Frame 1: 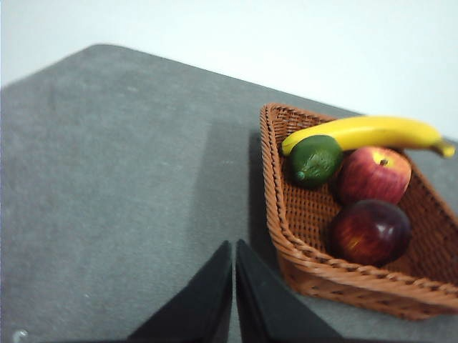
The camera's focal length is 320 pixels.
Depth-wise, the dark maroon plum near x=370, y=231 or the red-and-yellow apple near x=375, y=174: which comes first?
the dark maroon plum

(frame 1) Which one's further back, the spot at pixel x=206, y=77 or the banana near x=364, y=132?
the spot at pixel x=206, y=77

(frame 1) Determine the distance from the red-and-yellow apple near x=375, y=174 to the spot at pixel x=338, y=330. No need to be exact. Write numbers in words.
sixteen centimetres

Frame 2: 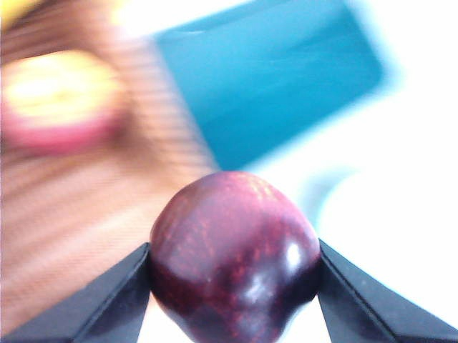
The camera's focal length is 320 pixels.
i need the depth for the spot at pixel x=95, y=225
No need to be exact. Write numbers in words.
twenty-seven centimetres

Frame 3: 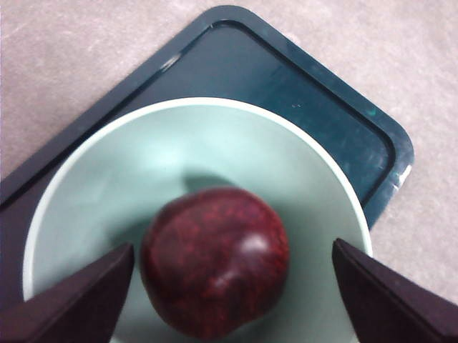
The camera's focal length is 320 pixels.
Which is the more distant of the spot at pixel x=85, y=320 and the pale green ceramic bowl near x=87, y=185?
the pale green ceramic bowl near x=87, y=185

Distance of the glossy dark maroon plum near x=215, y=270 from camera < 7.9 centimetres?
nope

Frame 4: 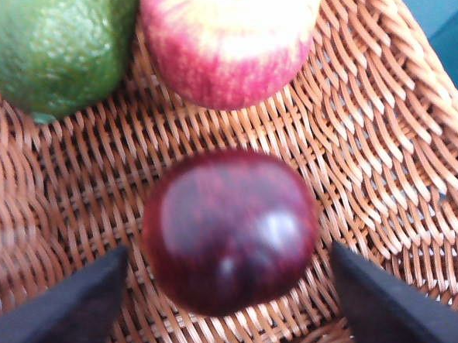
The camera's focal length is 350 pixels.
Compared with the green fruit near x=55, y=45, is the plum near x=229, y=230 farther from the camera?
nope

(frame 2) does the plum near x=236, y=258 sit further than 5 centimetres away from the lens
yep

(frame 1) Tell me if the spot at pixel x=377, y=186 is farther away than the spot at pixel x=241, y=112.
nope

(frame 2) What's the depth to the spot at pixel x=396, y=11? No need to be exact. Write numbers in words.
forty centimetres

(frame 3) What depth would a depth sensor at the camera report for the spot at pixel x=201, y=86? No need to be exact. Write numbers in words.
twenty centimetres

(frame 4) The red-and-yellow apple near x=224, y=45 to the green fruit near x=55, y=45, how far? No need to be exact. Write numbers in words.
six centimetres

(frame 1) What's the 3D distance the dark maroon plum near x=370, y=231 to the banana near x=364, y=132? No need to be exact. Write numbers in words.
eighteen centimetres

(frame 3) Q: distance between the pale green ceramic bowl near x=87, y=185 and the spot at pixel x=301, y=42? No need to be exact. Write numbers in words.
seventeen centimetres

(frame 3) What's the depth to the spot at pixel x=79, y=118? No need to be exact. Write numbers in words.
eighteen centimetres

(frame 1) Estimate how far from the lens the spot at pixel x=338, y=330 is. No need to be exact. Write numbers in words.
twenty-five centimetres

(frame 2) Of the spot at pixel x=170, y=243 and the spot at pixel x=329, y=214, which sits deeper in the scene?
the spot at pixel x=329, y=214

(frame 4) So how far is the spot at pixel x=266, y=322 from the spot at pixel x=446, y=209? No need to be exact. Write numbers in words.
nine centimetres

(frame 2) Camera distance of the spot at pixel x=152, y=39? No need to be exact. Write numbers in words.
thirty-one centimetres

